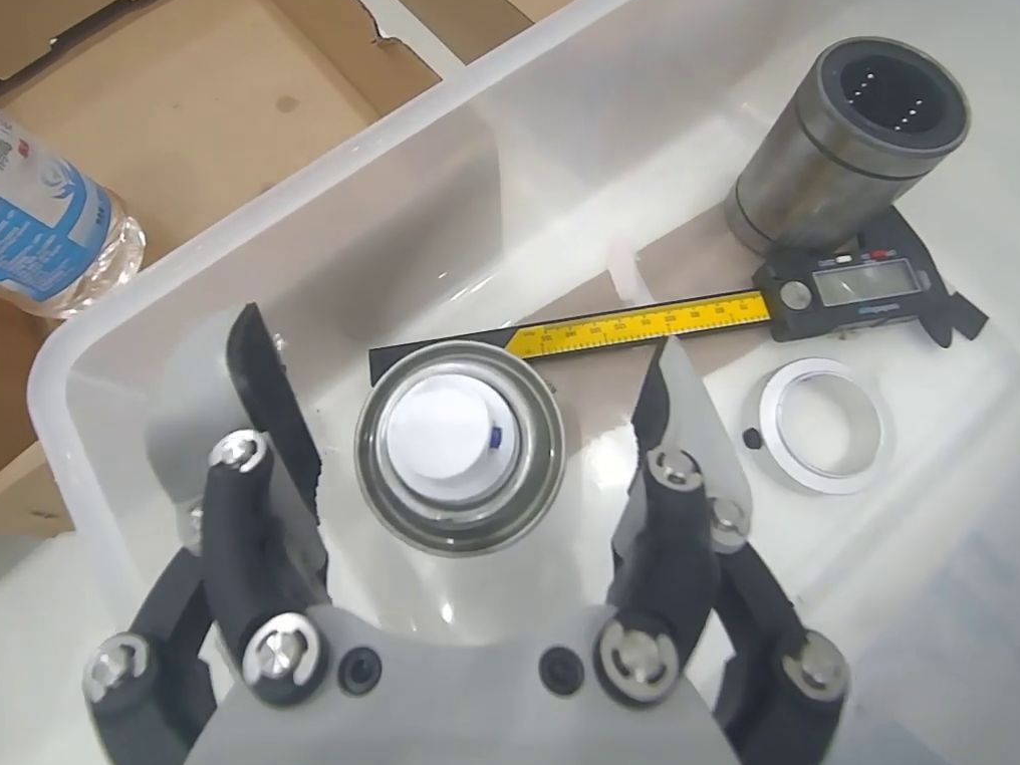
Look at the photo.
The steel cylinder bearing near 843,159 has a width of 1.9 inches.
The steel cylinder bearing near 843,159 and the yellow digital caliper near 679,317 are 2.9 inches apart.
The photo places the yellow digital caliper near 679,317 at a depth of 7.5 inches.
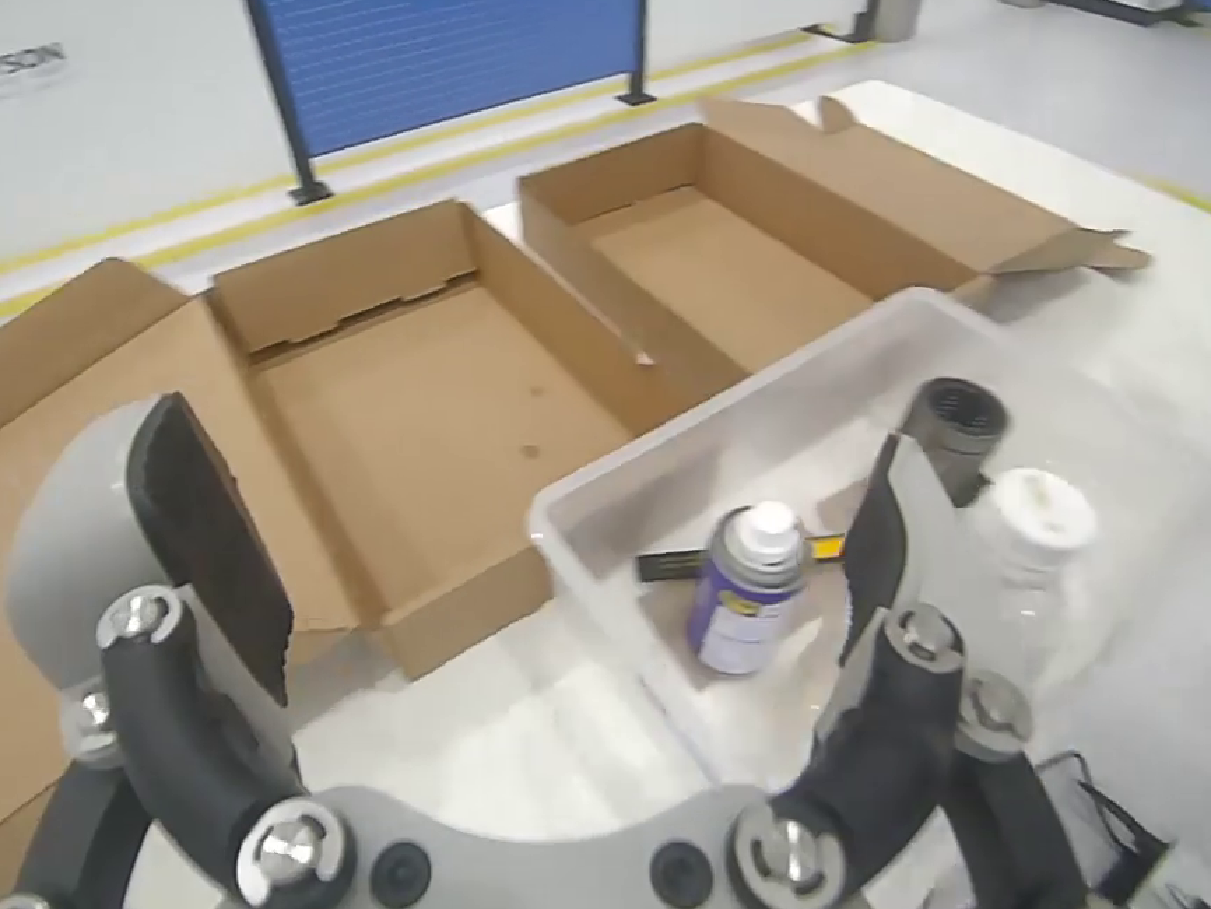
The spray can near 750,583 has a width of 1.7 inches.
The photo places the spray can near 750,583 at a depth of 10.9 inches.
